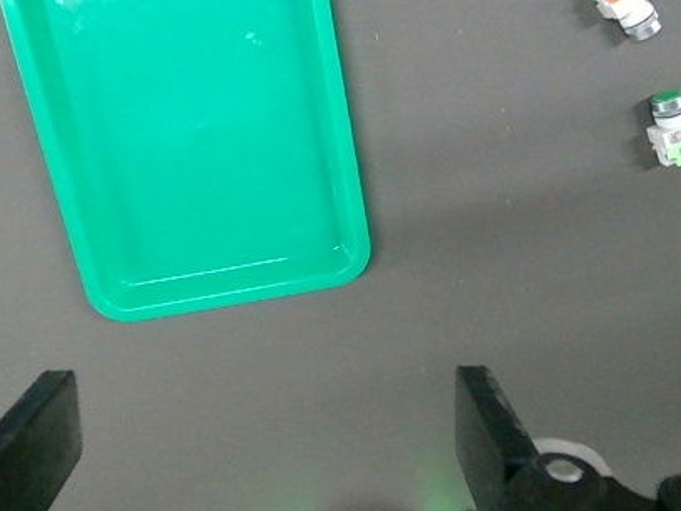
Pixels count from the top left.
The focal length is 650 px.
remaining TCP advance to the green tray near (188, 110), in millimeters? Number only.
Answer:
420
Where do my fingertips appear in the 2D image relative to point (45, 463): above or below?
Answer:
above
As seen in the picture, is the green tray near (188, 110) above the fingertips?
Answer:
yes
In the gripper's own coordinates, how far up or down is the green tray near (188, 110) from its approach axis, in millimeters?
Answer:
up by 76
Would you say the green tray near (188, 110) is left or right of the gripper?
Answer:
left
